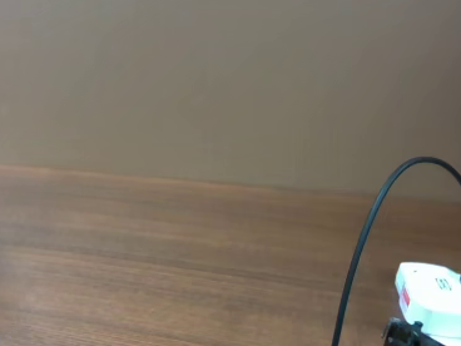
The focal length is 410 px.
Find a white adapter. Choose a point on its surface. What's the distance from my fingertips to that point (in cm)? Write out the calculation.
Where the fingertips would meet: pixel (186, 341), depth ≈ 9.5 cm
White adapter: pixel (460, 311), depth ≈ 29.9 cm
Forward = object depth − fingertip depth = 29.9 − 9.5 = 20.4 cm
Right of the fingertips ≈ 20.3 cm
Down from the fingertips ≈ 5.4 cm
Distance = √(forward² + right² + down²) = √(20.4² + 20.3² + 5.4²) = 29.3 cm
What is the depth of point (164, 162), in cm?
64.7
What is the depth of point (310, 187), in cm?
61.4
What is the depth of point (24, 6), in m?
0.58
